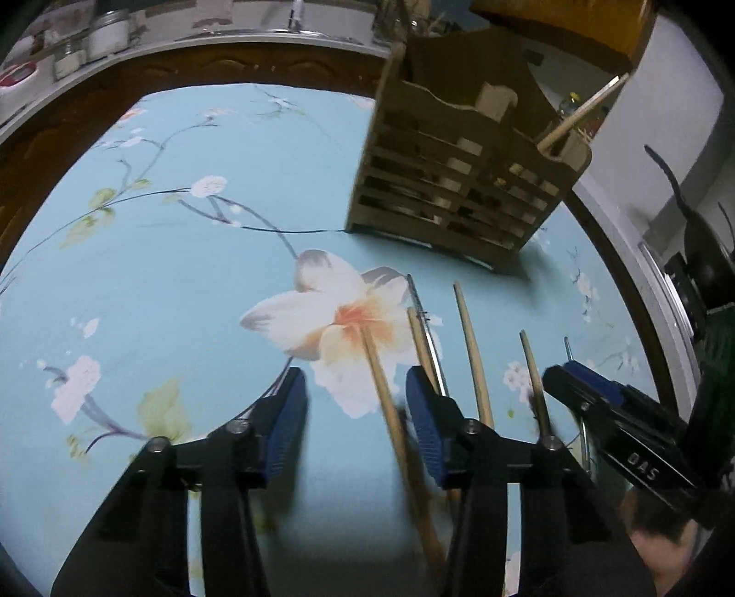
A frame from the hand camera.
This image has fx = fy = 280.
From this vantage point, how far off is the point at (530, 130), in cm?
16.1 centimeters.
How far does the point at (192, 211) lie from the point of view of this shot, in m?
0.181 meters.
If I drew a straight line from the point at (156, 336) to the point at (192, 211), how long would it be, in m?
0.103 meters.
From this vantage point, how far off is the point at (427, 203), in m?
0.179 meters.
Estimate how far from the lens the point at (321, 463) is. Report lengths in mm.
118 millimeters.
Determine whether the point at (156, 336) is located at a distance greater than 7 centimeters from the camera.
Yes.
